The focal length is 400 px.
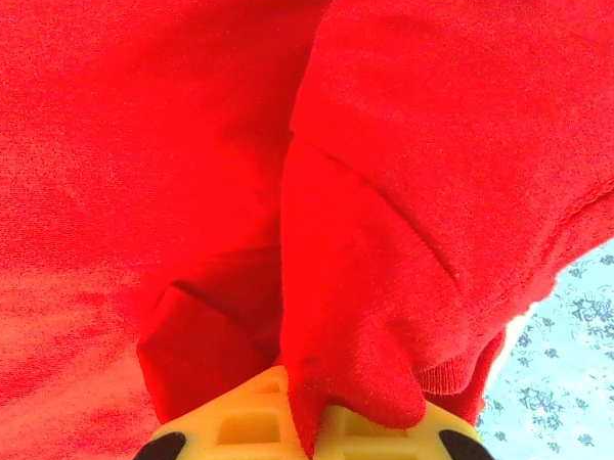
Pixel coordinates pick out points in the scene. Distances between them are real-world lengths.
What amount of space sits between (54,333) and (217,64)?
0.108 m

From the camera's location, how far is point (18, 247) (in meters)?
0.119

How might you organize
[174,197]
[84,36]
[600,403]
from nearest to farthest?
[84,36]
[174,197]
[600,403]

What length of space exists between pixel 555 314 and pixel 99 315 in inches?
18.26

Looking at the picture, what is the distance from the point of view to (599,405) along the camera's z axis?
0.396 m

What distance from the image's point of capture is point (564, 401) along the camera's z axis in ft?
1.372

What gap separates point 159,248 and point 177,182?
25 millimetres

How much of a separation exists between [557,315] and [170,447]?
0.485 meters

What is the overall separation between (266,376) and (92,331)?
0.092 meters

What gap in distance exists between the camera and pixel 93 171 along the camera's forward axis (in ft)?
0.388

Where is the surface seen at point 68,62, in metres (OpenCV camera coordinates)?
(-0.063, -0.044, 0.104)

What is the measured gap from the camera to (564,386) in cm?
42.1

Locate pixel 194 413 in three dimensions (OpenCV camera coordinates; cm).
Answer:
(-2.0, 3.3, 7.0)

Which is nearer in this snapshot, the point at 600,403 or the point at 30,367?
the point at 30,367

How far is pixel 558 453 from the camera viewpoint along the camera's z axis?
16.28 inches

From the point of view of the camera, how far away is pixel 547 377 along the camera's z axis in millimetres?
433

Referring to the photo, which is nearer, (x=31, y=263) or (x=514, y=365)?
(x=31, y=263)

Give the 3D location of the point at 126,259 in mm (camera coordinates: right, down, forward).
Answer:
(-60, 10, 133)

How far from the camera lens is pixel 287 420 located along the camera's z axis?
0.068 metres

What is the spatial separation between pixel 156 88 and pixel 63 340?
0.314 feet

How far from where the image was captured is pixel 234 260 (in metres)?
0.145

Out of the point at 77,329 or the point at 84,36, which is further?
the point at 77,329

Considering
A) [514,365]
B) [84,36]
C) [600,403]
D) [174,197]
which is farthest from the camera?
[514,365]
